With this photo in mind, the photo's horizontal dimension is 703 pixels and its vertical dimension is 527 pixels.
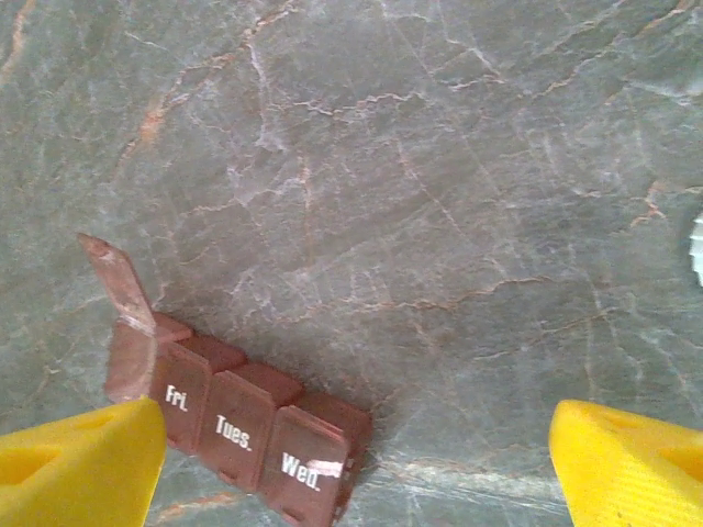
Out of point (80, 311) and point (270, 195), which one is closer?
point (270, 195)

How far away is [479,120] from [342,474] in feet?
0.391

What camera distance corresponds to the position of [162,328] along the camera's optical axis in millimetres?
173

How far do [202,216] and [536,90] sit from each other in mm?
134

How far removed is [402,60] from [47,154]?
19.6 centimetres

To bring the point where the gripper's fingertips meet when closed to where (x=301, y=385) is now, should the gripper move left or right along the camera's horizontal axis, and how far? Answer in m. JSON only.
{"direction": "left", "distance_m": 0.020}

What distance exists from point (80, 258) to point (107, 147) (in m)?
0.059

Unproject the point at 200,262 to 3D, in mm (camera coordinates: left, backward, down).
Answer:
(66, -183, 1)

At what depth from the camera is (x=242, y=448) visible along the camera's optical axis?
0.491 feet

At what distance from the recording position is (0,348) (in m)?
0.254

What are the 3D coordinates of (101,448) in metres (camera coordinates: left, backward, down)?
(0.043, -0.072, 0.032)

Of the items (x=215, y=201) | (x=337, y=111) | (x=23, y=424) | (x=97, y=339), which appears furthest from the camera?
(x=23, y=424)

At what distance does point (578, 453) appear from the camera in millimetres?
82

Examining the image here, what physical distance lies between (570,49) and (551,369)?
0.092 meters

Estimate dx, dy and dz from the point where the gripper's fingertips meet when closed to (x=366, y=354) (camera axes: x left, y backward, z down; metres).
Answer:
(-0.003, -0.059, -0.002)

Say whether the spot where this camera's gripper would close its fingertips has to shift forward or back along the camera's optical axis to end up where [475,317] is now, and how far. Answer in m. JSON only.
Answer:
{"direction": "forward", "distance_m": 0.042}

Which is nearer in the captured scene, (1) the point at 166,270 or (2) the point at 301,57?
(2) the point at 301,57

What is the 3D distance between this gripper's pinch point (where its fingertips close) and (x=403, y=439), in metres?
0.064

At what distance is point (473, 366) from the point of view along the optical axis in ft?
0.448

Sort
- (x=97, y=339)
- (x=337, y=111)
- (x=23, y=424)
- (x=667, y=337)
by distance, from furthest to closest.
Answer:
(x=23, y=424) > (x=97, y=339) > (x=337, y=111) > (x=667, y=337)

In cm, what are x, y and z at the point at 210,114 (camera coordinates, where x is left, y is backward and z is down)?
(6.0, -17.6, -6.0)

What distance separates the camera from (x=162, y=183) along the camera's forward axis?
0.622 ft

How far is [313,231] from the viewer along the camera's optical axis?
0.520 feet

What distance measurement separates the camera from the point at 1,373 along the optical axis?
25.5cm

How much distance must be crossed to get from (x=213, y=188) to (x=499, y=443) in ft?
0.468

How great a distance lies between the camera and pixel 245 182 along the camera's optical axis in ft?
0.559

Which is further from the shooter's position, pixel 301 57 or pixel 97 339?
pixel 97 339
